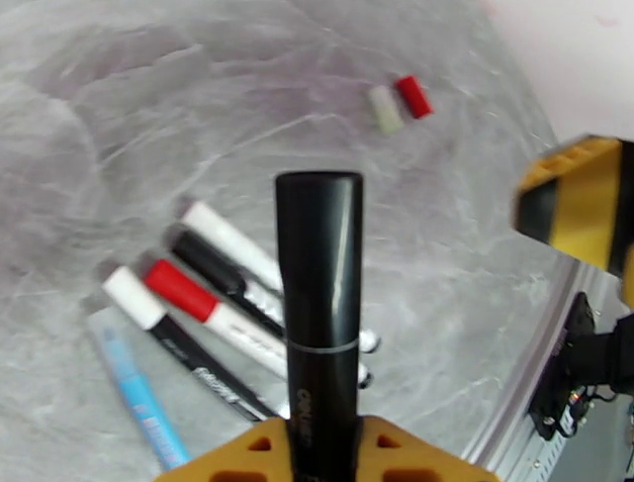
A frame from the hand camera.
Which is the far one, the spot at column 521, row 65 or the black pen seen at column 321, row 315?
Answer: The spot at column 521, row 65.
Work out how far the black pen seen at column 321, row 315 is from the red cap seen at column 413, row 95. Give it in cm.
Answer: 31.1 cm.
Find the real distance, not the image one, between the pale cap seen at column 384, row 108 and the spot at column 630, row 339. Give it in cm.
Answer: 34.2 cm.
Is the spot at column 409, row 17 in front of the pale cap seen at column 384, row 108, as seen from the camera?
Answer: No.
